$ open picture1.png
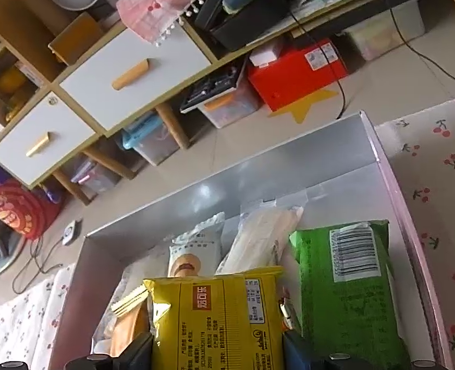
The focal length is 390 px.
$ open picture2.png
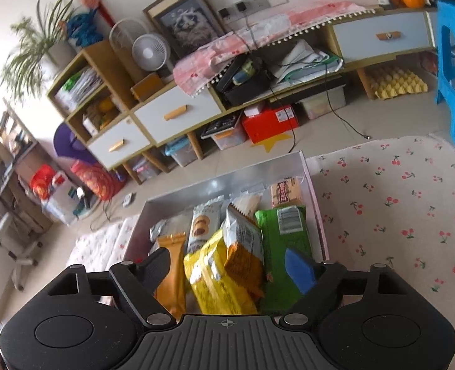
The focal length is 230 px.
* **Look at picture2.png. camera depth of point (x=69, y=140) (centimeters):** 114.7
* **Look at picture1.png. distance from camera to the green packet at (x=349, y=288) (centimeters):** 15.9
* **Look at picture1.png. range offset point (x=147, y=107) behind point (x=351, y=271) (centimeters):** 84.4
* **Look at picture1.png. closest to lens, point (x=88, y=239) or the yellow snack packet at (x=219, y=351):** yellow snack packet at (x=219, y=351)
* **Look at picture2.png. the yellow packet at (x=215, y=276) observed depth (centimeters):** 18.9
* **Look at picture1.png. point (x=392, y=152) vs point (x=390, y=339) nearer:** point (x=390, y=339)
